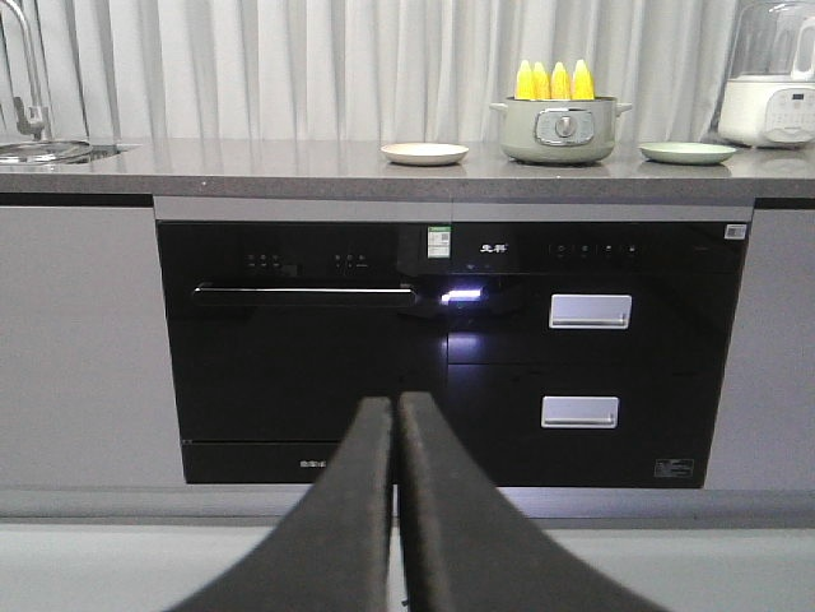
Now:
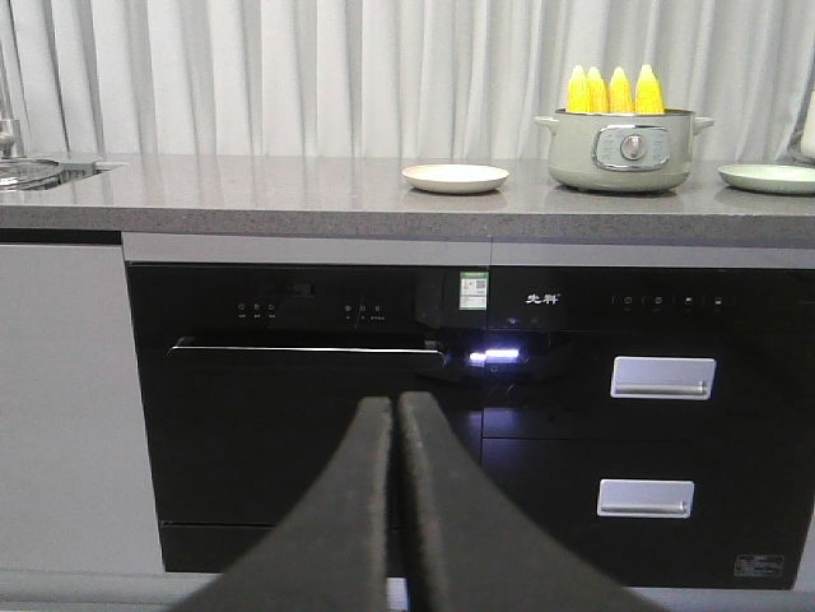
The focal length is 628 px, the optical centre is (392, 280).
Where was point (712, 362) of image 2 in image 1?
[629, 298]
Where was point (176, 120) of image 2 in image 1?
[183, 109]
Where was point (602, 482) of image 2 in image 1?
[545, 399]
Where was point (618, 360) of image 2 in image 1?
[554, 297]
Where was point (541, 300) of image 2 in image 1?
[493, 249]
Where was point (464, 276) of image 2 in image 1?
[431, 230]
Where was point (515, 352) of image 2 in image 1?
[476, 292]
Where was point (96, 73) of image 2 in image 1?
[112, 68]
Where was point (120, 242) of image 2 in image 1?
[151, 204]
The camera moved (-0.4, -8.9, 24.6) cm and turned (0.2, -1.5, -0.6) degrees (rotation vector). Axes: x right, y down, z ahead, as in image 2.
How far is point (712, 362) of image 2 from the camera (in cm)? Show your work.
In image 1: (629, 298)
Lens distortion: small
Without the rotation = (629, 298) rotated by (-0.2, 1.5, 0.6) degrees = (648, 303)
Shift in x = 648 - 712 = -64 px
Pixels from centre = 648 - 392 = 256 px
Depth = (focal length * move right - pixels from centre * move ahead) / shift = (628 * (-0.4) - 256 * 24.6) / (-64) = (-251.2 - 6297.6) / (-64) = -6548.8 / (-64) = 102.3 cm
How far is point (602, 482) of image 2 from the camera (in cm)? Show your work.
In image 1: (545, 399)
Lens distortion: small
Without the rotation = (545, 399) rotated by (-0.2, 1.5, 0.6) degrees = (561, 404)
Shift in y = 404 - 482 = -78 px
Pixels from centre = 404 - 280 = 124 px
Depth = (focal length * move down - pixels from centre * move ahead) / shift = (628 * (-8.9) - 124 * 24.6) / (-78) = (-5589.2 - 3050.4) / (-78) = -8639.6 / (-78) = 110.8 cm
